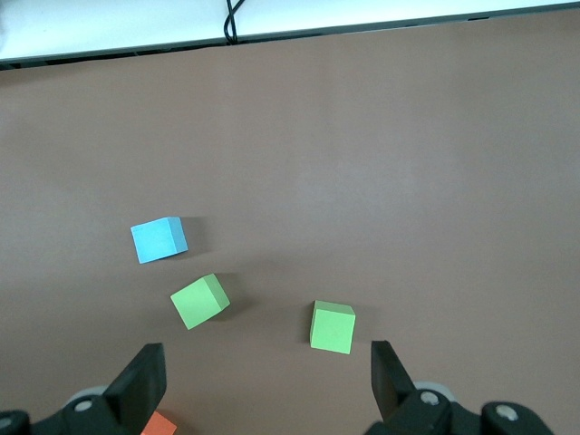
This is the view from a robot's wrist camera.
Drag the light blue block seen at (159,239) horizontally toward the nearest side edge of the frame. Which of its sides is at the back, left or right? Right.
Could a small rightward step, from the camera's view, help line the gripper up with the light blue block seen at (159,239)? No.
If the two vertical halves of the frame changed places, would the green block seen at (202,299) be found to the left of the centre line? No.
